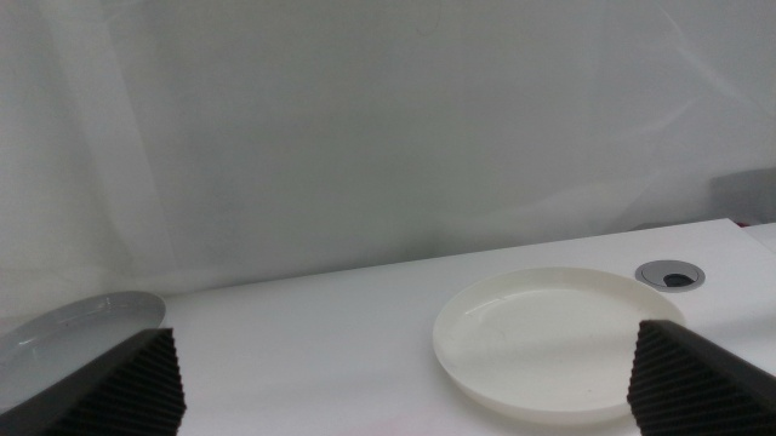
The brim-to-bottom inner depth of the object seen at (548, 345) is 0.6in.
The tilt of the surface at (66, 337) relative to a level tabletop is 2 degrees.
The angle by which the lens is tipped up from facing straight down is 69 degrees.
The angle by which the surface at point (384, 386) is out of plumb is 90 degrees.
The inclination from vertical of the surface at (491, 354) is 89 degrees.
